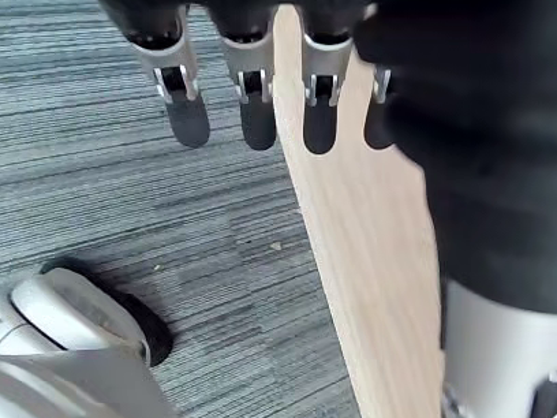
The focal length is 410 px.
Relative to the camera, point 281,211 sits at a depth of 25.8 in.
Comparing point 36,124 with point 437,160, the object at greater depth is point 36,124.
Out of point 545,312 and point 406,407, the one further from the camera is point 406,407.
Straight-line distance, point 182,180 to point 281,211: 6.2 in.
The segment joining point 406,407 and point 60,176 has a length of 23.0 in.
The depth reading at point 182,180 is 24.0 in.
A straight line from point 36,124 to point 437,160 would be 24.1 in long.
